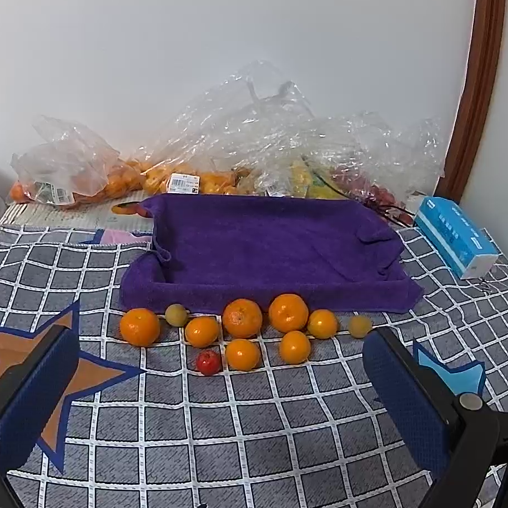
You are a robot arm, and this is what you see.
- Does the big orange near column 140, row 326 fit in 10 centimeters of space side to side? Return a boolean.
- true
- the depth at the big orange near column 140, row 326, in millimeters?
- I'd estimate 325 millimeters.
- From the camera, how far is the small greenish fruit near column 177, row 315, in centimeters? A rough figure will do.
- Around 35 centimeters.
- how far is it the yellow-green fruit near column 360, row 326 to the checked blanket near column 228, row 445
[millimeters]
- About 201 millimeters.
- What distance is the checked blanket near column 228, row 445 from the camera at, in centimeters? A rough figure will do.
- Approximately 24 centimeters.
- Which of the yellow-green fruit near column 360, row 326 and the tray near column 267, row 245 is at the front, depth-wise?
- The yellow-green fruit sits closer.
